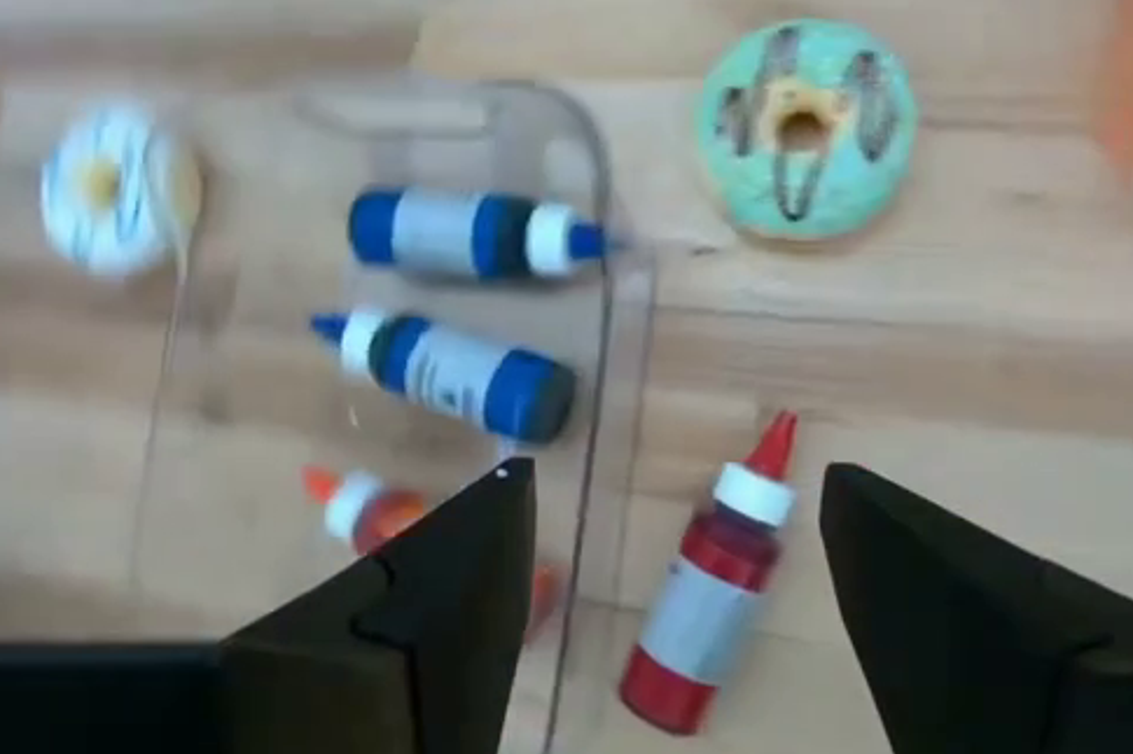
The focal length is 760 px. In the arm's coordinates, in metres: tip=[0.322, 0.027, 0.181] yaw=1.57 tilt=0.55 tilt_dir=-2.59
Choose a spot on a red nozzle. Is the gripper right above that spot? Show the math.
Red nozzle: at (767, 461)
Where the gripper would land: (792, 460)
Error right in the picture: about -0.008 m
Error up in the picture: about 0.000 m
Picture right, in the arm's axes = (cos(yaw), sin(yaw)) = (cos(1.57), sin(1.57)) = (0.001, 1.000)
Picture up, in the arm's axes = (-sin(yaw), cos(yaw)) = (-1.000, 0.001)
Move = error right * picture right + error up * picture up = -0.008 * (0.001, 1.000) + 0.000 * (-1.000, 0.001) = (0.000, -0.008) m
Target = tip + move = (0.322, 0.027) + (0.000, -0.008) = (0.322, 0.019) m
Length of the move = sqrt(0.000^2 + (-0.008)^2) = 0.008 m
Lined up (within 0.02 m)? 0.008 < 0.02, so yes
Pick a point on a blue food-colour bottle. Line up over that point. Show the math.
Blue food-colour bottle: at (494, 384)
Where the gripper would land: (792, 460)
Error right in the picture: about -0.109 m
Error up in the picture: about 0.029 m
Picture right, in the arm's axes = (cos(yaw), sin(yaw)) = (cos(1.57), sin(1.57)) = (0.001, 1.000)
Picture up, in the arm's axes = (-sin(yaw), cos(yaw)) = (-1.000, 0.001)
Move = error right * picture right + error up * picture up = -0.109 * (0.001, 1.000) + 0.029 * (-1.000, 0.001) = (-0.029, -0.109) m
Target = tip + move = (0.322, 0.027) + (-0.029, -0.109) = (0.293, -0.082) m
Length of the move = sqrt((-0.029)^2 + (-0.109)^2) = 0.113 m
Already lined up (within 0.02 m)? 0.113 >= 0.02, so no
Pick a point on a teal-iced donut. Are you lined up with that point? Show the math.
Teal-iced donut: at (809, 115)
Where the gripper would land: (792, 460)
Error right in the picture: about 0.011 m
Error up in the picture: about 0.128 m
Picture right, in the arm's axes = (cos(yaw), sin(yaw)) = (cos(1.57), sin(1.57)) = (0.001, 1.000)
Picture up, in the arm's axes = (-sin(yaw), cos(yaw)) = (-1.000, 0.001)
Move = error right * picture right + error up * picture up = 0.011 * (0.001, 1.000) + 0.128 * (-1.000, 0.001) = (-0.128, 0.011) m
Target = tip + move = (0.322, 0.027) + (-0.128, 0.011) = (0.194, 0.038) m
Length of the move = sqrt((-0.128)^2 + 0.011^2) = 0.128 m
Lined up (within 0.02 m)? 0.128 >= 0.02, so no
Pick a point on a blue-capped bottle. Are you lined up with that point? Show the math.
Blue-capped bottle: at (435, 232)
Where the gripper would land: (792, 460)
Error right in the picture: about -0.136 m
Error up in the picture: about 0.091 m
Picture right, in the arm's axes = (cos(yaw), sin(yaw)) = (cos(1.57), sin(1.57)) = (0.001, 1.000)
Picture up, in the arm's axes = (-sin(yaw), cos(yaw)) = (-1.000, 0.001)
Move = error right * picture right + error up * picture up = -0.136 * (0.001, 1.000) + 0.091 * (-1.000, 0.001) = (-0.091, -0.136) m
Target = tip + move = (0.322, 0.027) + (-0.091, -0.136) = (0.231, -0.109) m
Length of the move = sqrt((-0.091)^2 + (-0.136)^2) = 0.164 m
Lined up (within 0.02 m)? 0.164 >= 0.02, so no
